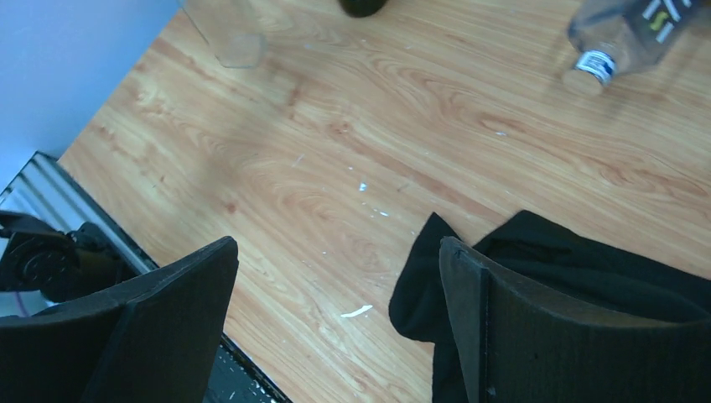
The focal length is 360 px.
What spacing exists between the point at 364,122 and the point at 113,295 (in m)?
0.379

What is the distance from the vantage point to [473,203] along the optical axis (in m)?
0.371

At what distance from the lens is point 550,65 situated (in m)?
0.393

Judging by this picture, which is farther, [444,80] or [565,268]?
[444,80]

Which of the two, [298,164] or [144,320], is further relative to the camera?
[298,164]

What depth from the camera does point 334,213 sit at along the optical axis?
1.353 ft

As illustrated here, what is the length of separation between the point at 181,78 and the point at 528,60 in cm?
49.4

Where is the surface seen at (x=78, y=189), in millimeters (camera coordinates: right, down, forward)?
(-423, -15, 551)

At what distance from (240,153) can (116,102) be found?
282 millimetres

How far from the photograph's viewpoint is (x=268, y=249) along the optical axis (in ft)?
1.385

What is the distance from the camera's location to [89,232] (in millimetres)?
501

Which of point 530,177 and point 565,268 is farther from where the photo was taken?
point 530,177

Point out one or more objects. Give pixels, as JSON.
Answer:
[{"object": "black cloth", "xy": [537, 277]}]

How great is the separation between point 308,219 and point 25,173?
531 millimetres

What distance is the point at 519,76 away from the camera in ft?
1.310

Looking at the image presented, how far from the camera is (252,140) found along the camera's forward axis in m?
0.481

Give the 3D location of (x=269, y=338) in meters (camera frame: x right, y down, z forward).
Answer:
(-0.089, 0.151, 0.388)

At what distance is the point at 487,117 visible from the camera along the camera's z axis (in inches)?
15.56
